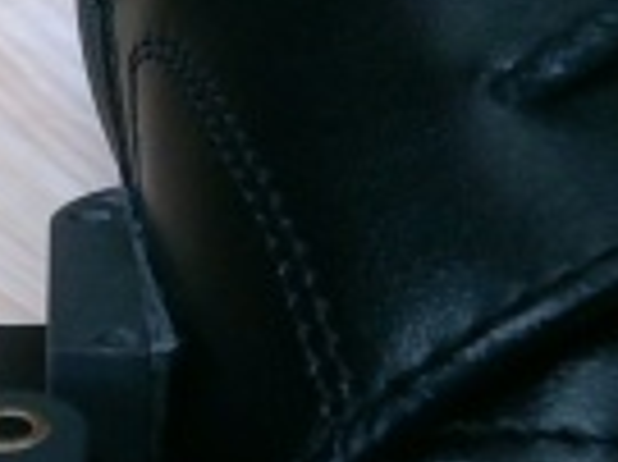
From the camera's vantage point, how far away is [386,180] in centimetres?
7.9

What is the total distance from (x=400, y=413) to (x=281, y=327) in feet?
0.04

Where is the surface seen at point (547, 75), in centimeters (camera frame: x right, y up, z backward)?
(1.8, 1.2, -8.2)

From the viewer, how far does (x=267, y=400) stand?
0.07 meters

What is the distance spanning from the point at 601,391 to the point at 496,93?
2.4 centimetres

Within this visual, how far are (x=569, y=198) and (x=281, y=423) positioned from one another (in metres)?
0.03

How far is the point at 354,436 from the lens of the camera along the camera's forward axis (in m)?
0.07

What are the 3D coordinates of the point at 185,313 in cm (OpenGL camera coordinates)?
(-1.1, -0.7, -8.4)

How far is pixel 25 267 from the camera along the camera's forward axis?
8.06 inches

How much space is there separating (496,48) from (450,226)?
1.7cm

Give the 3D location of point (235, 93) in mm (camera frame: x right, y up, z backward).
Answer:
(-7, 12, -86)

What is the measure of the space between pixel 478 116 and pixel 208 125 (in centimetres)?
2.2

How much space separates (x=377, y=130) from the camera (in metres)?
0.08

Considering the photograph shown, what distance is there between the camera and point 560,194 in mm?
78

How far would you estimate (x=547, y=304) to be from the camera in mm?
73

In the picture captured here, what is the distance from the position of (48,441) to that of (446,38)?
4.5 cm

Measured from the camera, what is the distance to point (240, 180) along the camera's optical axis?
8.3 centimetres

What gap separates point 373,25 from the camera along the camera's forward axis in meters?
0.09
